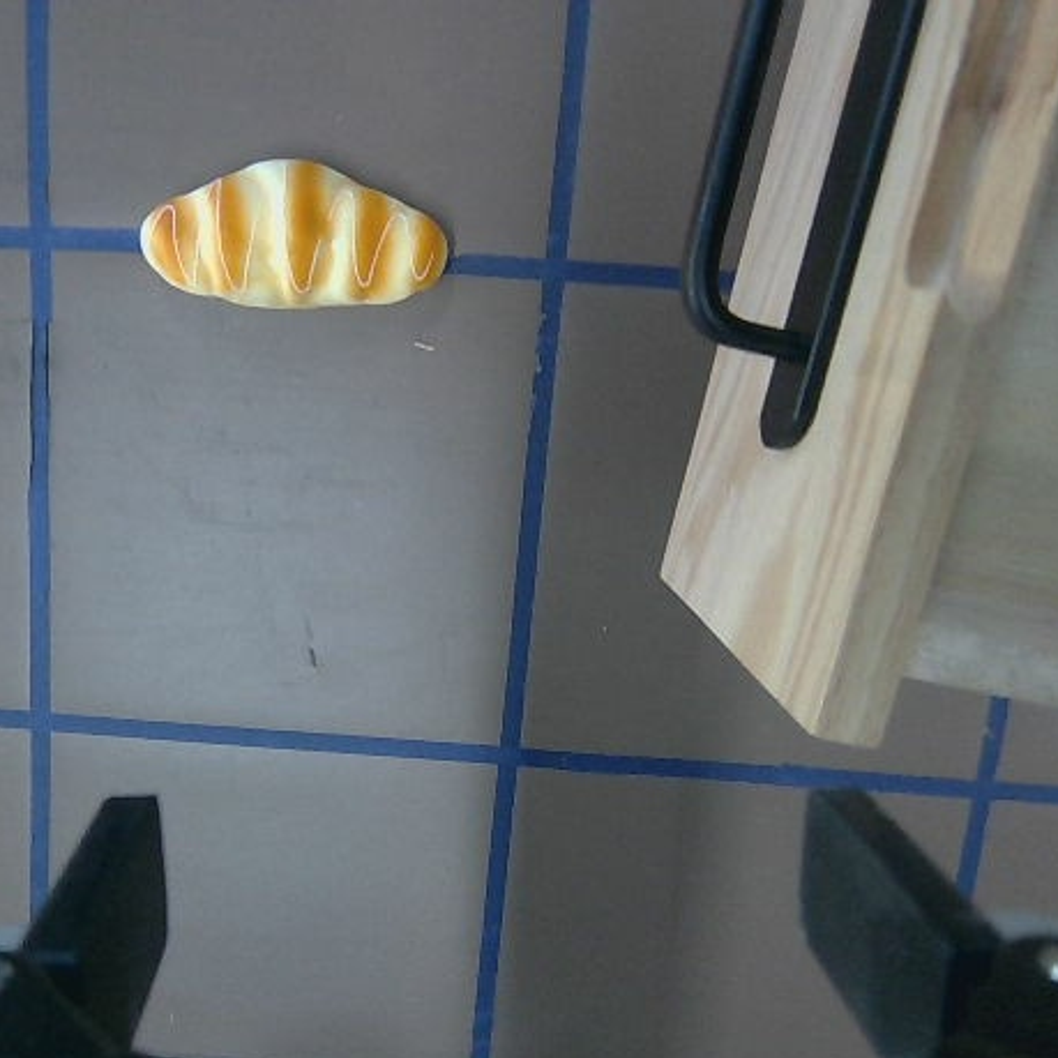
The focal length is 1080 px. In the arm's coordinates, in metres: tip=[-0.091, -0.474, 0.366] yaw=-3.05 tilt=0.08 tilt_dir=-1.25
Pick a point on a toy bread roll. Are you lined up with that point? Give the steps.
Toy bread roll: pixel (296, 231)
Where the gripper would land: (461, 536)
Offset right in the picture ≈ -0.067 m
Offset up in the picture ≈ 0.133 m
Picture right, in the arm's axes = (cos(yaw), sin(yaw)) = (cos(-3.05), sin(-3.05)) = (-0.996, -0.091)
Picture up, in the arm's axes = (-sin(yaw), cos(yaw)) = (0.091, -0.996)
Move = offset right × picture right + offset up × picture up = -0.067 × (-0.996, -0.091) + 0.133 × (0.091, -0.996) = (0.079, -0.126) m
Goal = tip + move = (-0.091, -0.474) + (0.079, -0.126) = (-0.012, -0.600) m
Distance to move = √(0.079² + (-0.126)²) = 0.149 m
Lined up (within 0.02 m)? 0.149 ≥ 0.02, so no
